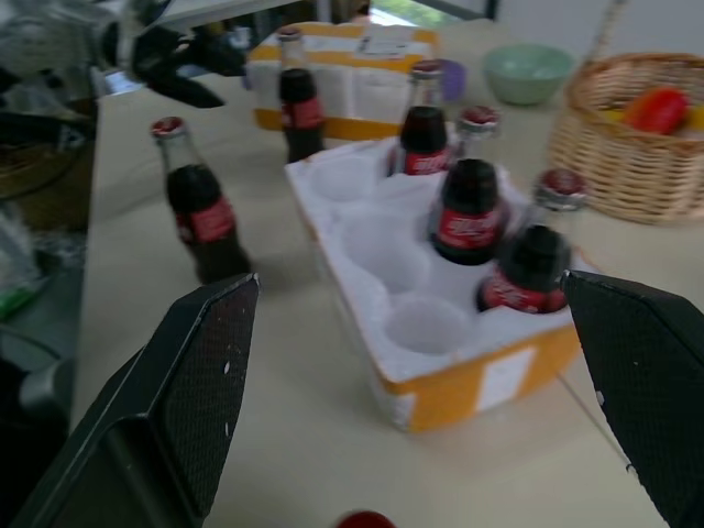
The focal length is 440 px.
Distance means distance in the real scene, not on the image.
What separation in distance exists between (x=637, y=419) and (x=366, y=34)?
25.88 inches

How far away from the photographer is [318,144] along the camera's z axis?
20.73 inches

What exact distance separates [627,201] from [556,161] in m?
0.089

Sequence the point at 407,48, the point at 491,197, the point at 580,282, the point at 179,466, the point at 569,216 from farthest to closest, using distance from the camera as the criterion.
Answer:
the point at 407,48 → the point at 491,197 → the point at 569,216 → the point at 580,282 → the point at 179,466

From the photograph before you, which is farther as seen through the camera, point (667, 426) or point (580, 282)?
point (580, 282)

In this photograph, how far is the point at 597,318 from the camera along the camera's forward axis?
3.44 inches

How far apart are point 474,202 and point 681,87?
1.380 feet

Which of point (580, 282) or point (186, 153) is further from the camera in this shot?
point (186, 153)

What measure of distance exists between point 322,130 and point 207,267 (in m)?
0.226

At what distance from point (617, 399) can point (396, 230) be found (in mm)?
285

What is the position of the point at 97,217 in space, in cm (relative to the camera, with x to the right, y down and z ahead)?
(-31.8, -5.8, 54.5)

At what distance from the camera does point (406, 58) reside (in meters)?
0.559

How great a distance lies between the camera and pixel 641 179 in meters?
0.427

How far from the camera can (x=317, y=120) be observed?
503mm

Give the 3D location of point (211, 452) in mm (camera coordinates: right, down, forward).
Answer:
(-23, 31, 71)

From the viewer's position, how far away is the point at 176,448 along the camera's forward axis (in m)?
0.061

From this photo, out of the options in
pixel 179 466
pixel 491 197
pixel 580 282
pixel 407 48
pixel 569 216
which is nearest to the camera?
pixel 179 466

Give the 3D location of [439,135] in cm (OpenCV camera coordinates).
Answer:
(8.0, -11.3, 38.7)

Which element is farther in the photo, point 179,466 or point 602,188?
point 602,188

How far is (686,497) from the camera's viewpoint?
2.50 inches

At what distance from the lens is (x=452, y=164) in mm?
314

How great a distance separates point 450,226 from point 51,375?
0.478m

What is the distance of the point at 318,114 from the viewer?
1.647ft
